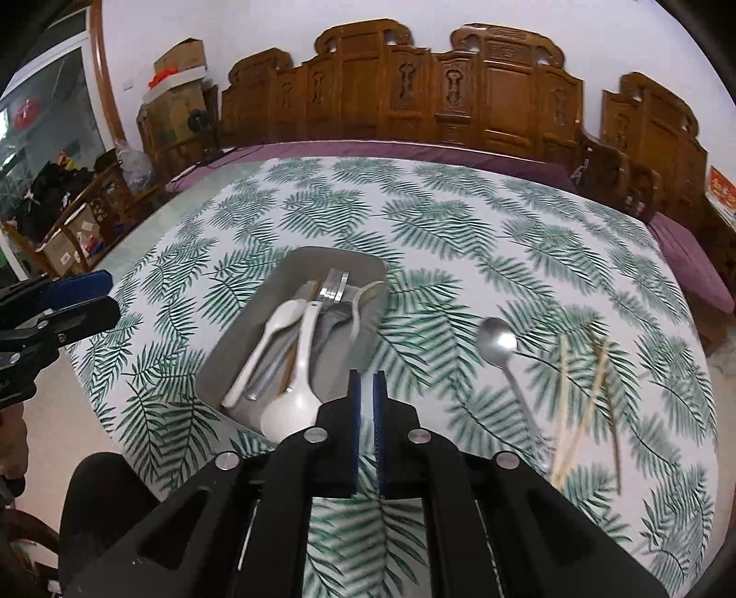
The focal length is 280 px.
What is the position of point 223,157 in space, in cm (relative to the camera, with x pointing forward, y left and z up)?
(138.4, 87.0, 93.0)

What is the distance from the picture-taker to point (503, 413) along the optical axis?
0.22m

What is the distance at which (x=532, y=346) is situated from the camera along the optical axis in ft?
0.87

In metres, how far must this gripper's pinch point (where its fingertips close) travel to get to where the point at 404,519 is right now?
0.14

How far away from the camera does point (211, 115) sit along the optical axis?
1425mm

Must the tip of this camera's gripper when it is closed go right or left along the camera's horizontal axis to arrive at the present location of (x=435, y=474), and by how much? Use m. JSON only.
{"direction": "right", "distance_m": 0.017}

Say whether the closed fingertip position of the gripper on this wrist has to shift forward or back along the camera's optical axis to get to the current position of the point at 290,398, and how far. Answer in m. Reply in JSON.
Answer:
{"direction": "forward", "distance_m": 0.108}

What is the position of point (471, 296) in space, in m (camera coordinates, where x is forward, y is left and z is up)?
(0.321, -0.124, 0.016)

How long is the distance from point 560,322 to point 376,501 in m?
0.28

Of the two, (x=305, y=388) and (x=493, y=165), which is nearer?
(x=305, y=388)

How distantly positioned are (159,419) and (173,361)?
0.08 metres

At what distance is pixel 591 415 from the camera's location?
0.20 meters

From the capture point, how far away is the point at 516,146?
95.4 cm

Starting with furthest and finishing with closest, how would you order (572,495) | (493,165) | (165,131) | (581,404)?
(165,131) → (493,165) → (581,404) → (572,495)

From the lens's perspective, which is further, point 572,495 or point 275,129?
point 275,129

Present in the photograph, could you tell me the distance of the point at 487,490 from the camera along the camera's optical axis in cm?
6.3

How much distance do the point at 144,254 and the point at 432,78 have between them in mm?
1301

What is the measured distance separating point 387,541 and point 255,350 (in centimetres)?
23.0

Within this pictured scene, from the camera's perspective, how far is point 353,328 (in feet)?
0.97

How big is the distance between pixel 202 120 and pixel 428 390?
2007 millimetres

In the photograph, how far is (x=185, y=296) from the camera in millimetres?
376

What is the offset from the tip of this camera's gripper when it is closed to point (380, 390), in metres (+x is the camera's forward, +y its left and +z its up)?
(-0.021, -0.004, 0.005)

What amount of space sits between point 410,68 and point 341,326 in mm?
1323

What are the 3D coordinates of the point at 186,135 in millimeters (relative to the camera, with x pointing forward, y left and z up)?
(1306, 1172, 1141)

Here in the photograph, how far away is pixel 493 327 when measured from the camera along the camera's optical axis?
26.8 centimetres

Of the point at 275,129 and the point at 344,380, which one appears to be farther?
the point at 275,129

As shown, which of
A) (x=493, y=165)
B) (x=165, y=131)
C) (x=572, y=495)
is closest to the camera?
(x=572, y=495)
